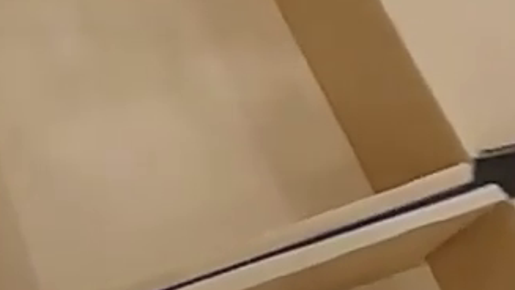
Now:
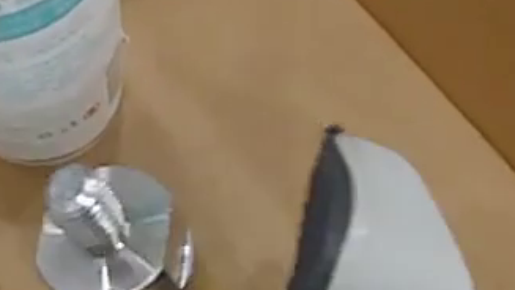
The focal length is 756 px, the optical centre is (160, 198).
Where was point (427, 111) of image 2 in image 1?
out of view
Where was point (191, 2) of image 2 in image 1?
out of view
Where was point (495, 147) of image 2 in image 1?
out of view
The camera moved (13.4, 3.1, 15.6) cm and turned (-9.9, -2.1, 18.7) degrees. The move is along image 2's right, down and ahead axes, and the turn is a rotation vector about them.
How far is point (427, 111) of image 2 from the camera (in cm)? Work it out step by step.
Match in image 1: out of view, so can't triangulate
Depth by eye ≈ 18.1 cm
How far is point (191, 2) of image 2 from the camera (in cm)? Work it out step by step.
Match in image 1: out of view, so can't triangulate
Depth by eye ≈ 18.8 cm
